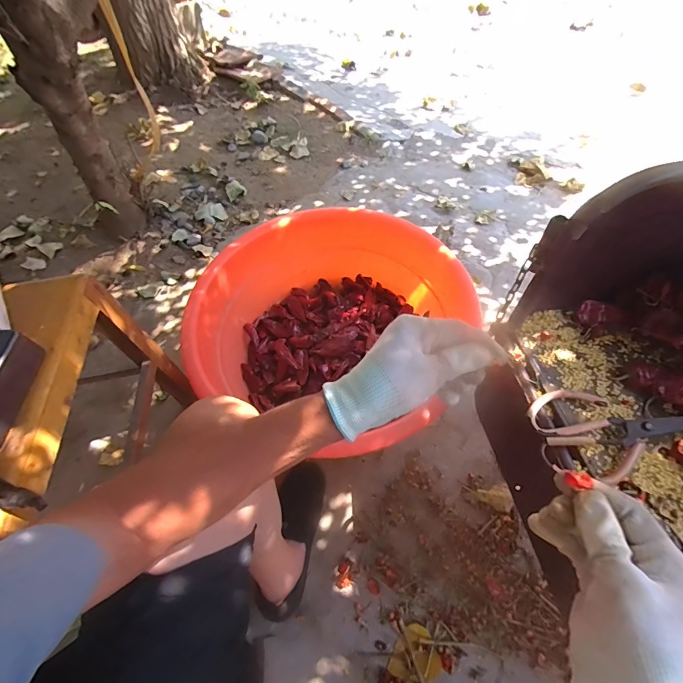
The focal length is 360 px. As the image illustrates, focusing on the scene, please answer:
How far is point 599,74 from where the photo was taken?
5.882 feet

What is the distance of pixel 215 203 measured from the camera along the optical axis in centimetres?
128.8

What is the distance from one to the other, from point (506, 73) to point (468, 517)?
2.067m

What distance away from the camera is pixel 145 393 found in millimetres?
693

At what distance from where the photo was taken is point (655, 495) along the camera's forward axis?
38.1 cm

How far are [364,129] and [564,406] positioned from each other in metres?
1.389

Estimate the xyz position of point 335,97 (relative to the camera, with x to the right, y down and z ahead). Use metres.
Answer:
(-0.028, -1.094, 1.635)

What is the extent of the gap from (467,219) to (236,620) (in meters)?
1.246

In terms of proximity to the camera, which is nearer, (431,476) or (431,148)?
(431,476)

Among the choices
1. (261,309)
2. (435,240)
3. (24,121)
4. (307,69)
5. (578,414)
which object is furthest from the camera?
(307,69)

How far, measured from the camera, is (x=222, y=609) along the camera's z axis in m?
0.369

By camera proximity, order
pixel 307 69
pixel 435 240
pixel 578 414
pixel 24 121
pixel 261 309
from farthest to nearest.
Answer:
pixel 307 69
pixel 24 121
pixel 261 309
pixel 435 240
pixel 578 414

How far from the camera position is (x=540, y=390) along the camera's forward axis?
18.23 inches

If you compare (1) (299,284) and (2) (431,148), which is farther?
(2) (431,148)

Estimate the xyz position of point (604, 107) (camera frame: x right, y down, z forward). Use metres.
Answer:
(1.172, -1.044, 1.624)

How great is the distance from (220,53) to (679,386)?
2.145 meters

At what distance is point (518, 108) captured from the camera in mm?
1639

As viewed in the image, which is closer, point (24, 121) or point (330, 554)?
point (330, 554)

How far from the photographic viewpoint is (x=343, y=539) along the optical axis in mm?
739

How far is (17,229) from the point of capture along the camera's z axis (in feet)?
3.883

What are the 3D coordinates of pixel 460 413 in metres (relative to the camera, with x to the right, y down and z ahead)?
(0.285, 0.173, 0.873)

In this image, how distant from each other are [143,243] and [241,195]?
1.248 feet

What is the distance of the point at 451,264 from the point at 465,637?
27.96 inches
